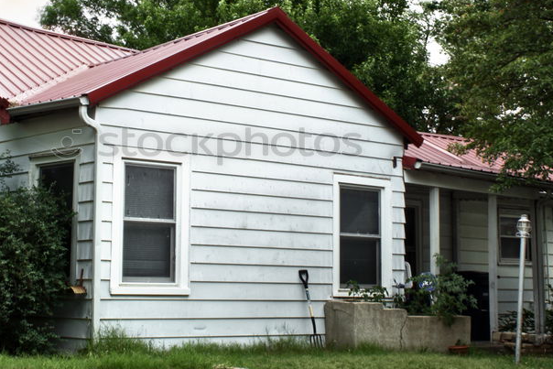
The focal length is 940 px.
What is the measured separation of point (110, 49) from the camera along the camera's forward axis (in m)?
16.1

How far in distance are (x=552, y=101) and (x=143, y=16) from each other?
23115mm

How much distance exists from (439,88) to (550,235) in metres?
4.79

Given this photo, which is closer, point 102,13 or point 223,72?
point 223,72

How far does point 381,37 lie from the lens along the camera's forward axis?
99.0 feet

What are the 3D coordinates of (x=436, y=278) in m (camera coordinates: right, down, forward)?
(2.38, 1.41, 14.41)

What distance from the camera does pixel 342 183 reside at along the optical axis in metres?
14.3

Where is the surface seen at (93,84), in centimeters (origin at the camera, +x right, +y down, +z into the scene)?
(-232, -127, 1184)

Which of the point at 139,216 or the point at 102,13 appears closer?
the point at 139,216

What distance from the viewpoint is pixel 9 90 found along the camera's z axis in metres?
12.7

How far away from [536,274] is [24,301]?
34.8ft

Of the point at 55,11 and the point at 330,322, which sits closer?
the point at 330,322

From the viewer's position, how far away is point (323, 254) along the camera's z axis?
546 inches

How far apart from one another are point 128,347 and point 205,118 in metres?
3.34

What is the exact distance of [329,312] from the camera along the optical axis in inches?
535

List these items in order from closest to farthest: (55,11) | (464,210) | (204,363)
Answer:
(204,363)
(464,210)
(55,11)

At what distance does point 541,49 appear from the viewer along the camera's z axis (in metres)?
15.0

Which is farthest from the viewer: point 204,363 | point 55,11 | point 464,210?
point 55,11

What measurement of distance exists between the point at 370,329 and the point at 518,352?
1.99m

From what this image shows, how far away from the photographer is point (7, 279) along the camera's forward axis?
10690mm

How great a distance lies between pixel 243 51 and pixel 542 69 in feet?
14.9

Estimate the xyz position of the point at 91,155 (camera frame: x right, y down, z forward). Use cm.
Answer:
(-228, -36, 1147)

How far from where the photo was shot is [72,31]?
4203cm
